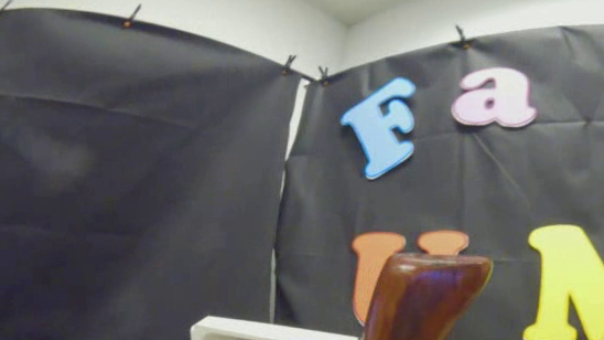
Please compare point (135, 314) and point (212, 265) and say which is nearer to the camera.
Point (135, 314)
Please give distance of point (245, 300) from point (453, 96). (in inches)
About 36.1 inches
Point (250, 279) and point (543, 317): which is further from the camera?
Point (250, 279)
